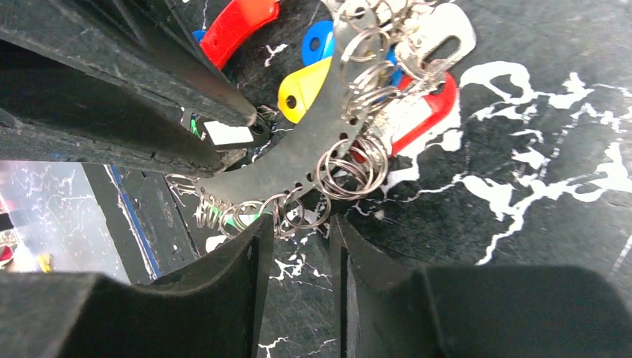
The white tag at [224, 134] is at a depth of 177 millimeters.
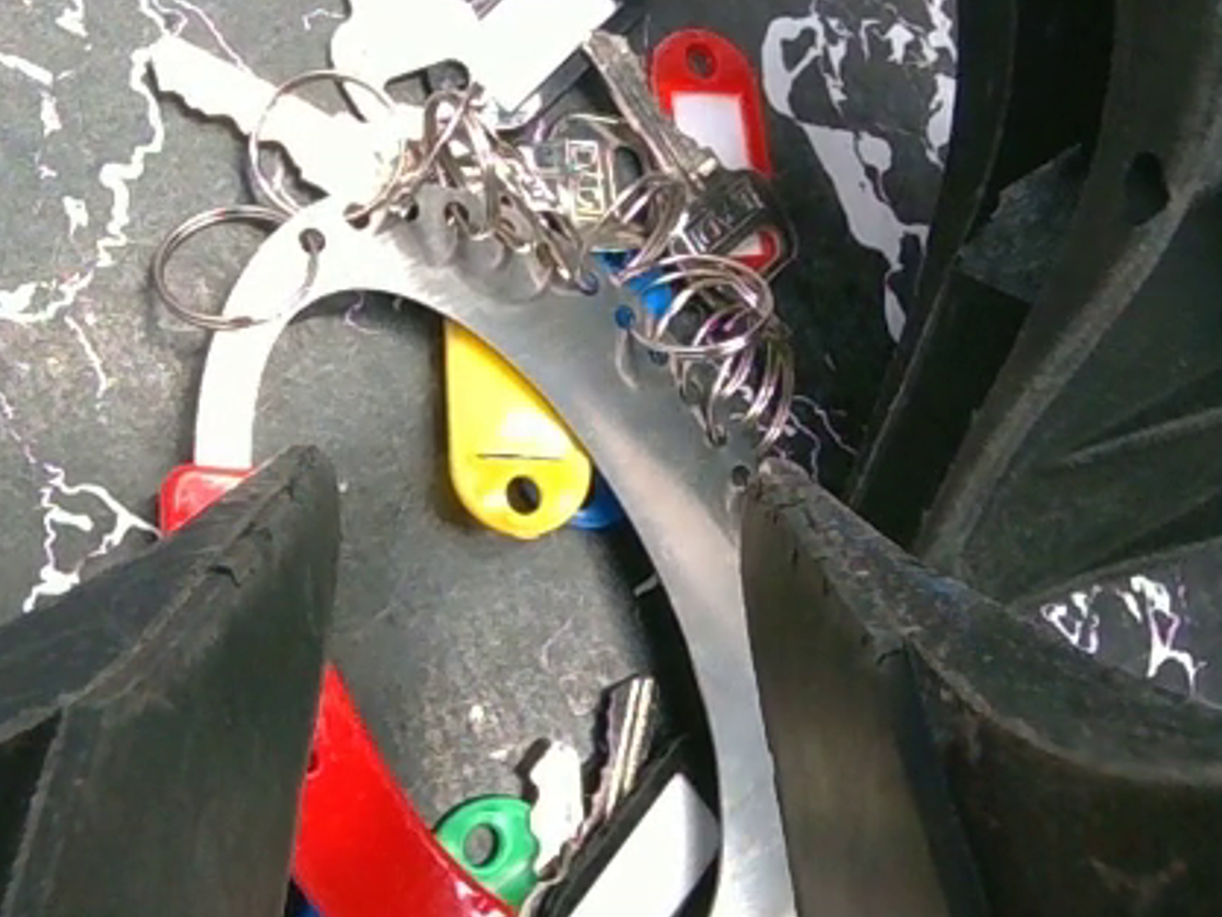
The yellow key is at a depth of 191 millimeters.
